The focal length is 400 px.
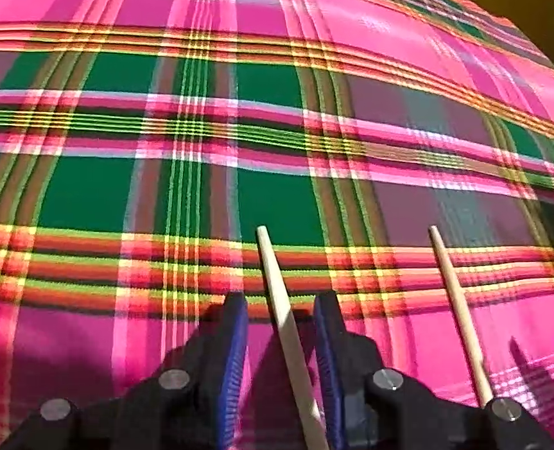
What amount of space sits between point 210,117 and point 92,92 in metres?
0.059

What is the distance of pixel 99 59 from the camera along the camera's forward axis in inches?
7.06

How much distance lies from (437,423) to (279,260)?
0.090 metres

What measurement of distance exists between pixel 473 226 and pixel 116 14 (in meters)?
0.240

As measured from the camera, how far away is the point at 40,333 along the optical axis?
0.106 metres

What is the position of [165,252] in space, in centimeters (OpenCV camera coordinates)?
(-3.9, 1.0, 13.4)

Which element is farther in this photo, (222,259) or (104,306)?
(222,259)

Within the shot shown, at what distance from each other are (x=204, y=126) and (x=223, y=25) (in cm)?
9.4

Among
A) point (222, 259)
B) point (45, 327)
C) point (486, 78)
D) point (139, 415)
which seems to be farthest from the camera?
point (486, 78)

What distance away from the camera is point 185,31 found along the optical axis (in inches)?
8.26

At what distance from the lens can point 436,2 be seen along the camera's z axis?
1.331 ft

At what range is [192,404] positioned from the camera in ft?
0.252

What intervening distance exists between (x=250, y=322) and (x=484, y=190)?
0.509ft

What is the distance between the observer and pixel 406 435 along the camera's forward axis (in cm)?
6.3

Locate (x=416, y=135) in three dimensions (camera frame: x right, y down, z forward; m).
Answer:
(0.079, -0.050, 0.210)

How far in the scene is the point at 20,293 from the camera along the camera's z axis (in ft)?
0.361

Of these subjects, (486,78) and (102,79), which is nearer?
(102,79)

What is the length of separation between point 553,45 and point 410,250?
2.039m

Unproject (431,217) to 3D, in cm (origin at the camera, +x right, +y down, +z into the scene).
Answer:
(7.4, -0.3, 17.9)

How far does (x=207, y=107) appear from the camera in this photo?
177 mm

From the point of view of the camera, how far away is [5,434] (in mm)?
84

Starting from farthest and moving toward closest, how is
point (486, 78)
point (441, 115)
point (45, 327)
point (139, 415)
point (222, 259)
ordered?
point (486, 78) → point (441, 115) → point (222, 259) → point (45, 327) → point (139, 415)

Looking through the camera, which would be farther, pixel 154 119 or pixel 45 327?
pixel 154 119
